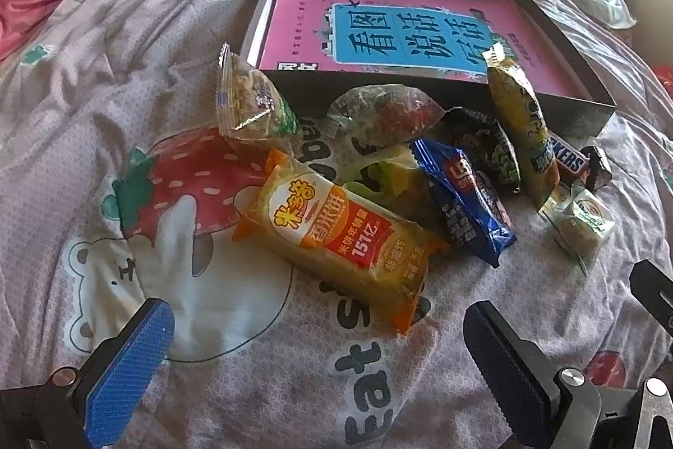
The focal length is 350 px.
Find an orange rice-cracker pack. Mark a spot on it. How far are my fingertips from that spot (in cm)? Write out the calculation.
Where the fingertips would meet: at (321, 292), depth ≈ 13.1 cm
Orange rice-cracker pack: at (364, 250), depth ≈ 15.5 cm
Ahead = object depth - fingertip depth = 15.5 - 13.1 = 2.4 cm
Right of the fingertips ≈ 1.9 cm
Down from the fingertips ≈ -1.3 cm
Straight-line distance = √(ahead² + right² + down²) = √(2.4² + 1.9² + (-1.3)²) = 3.3 cm
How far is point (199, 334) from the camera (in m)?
0.154
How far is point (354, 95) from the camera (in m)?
0.185
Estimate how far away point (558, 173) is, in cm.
19.3
